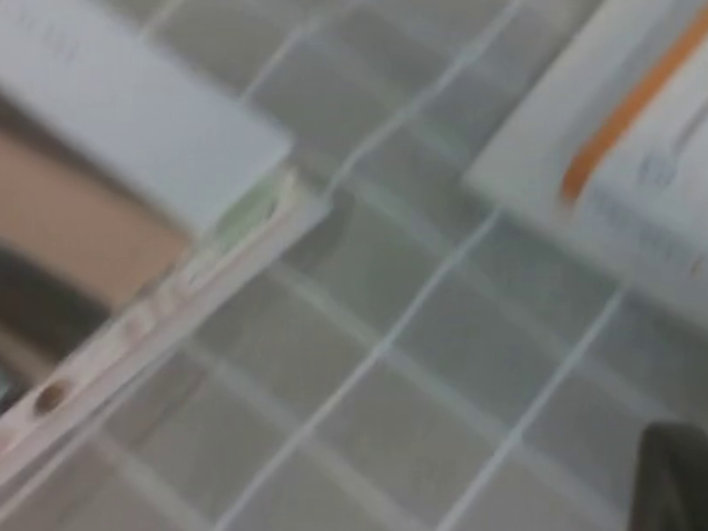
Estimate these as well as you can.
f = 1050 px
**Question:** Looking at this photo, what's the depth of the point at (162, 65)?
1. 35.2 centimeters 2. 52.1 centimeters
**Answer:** 1. 35.2 centimeters

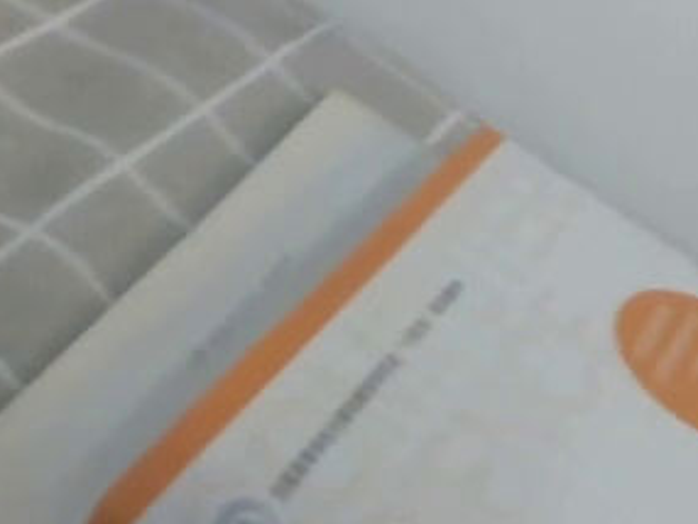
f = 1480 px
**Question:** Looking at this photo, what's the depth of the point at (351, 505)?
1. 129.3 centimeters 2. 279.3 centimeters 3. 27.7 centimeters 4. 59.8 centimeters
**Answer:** 3. 27.7 centimeters

